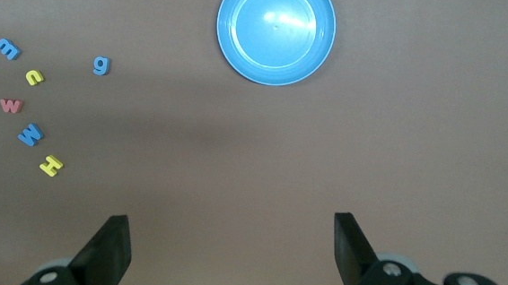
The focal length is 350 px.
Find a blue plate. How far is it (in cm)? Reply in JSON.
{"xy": [276, 16], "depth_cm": 59.3}
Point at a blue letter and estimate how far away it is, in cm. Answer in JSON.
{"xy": [4, 45], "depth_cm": 61.1}
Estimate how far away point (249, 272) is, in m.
0.661
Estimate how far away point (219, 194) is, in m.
0.643
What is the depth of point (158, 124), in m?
0.630
